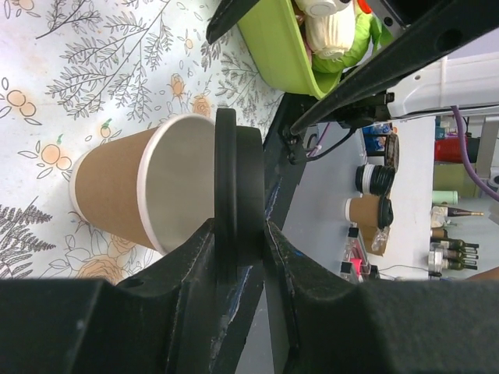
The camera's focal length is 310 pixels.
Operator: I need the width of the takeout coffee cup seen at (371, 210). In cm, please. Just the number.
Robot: 7.9
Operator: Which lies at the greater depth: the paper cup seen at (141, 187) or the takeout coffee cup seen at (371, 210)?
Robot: takeout coffee cup
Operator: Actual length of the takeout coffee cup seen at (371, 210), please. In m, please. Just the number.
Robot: 0.117
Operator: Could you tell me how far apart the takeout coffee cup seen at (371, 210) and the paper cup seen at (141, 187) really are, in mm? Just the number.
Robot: 729
